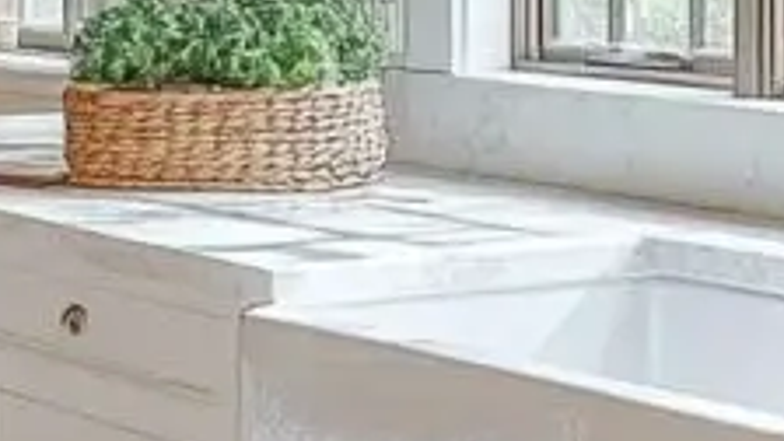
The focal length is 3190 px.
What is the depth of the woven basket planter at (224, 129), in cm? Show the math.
Opposite edges: (62, 140), (386, 135)
True span ≈ 36.2 cm
Apparent span = √((386 − 62)² + (140 − 135)²) = 324 px
Distance from the camera = focal length × true span / apparent span = 3190 × 36.2 / 324 = 356.4 cm
